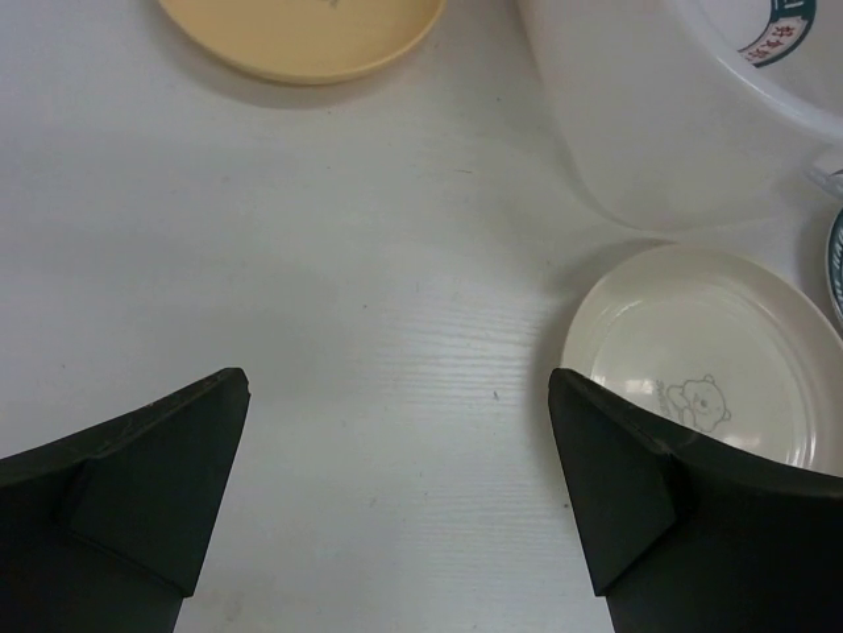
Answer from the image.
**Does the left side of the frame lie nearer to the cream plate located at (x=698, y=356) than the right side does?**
no

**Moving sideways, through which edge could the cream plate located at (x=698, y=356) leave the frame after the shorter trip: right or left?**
right

